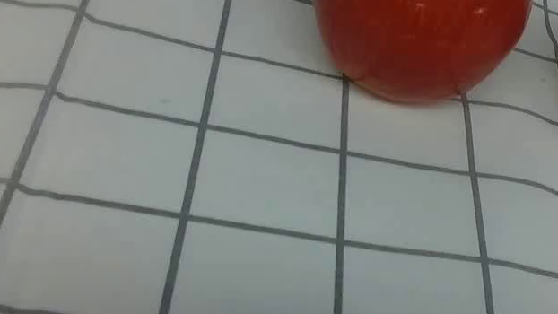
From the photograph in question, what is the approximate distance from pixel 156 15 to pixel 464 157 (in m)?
0.12

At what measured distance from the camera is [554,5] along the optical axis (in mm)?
373

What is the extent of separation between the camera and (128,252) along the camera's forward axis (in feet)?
0.73

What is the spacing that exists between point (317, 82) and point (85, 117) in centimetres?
8.2

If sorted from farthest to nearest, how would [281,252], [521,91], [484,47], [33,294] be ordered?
[521,91], [484,47], [281,252], [33,294]

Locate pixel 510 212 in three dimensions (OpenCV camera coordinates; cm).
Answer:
(7.8, 1.9, 26.9)

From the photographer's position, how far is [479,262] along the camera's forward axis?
250 millimetres

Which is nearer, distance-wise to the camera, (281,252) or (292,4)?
(281,252)

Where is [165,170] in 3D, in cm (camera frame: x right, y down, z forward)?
(-3.3, 0.4, 24.8)

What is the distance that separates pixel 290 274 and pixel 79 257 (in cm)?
5.6

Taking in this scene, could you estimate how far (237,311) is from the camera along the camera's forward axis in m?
0.22

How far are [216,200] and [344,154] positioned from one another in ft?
0.16

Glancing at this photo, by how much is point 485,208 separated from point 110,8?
0.15 meters

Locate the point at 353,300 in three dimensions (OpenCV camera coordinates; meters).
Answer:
(0.021, 0.041, 0.228)

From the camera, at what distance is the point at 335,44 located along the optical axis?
27.8cm

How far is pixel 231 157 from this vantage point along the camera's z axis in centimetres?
25.8

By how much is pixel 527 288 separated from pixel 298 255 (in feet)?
0.24

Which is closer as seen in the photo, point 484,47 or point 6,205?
point 6,205

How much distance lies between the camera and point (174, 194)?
0.24 meters

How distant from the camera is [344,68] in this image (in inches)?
11.18

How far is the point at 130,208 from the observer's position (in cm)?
23.5

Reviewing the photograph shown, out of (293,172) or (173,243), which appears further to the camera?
(293,172)

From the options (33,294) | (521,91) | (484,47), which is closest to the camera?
(33,294)
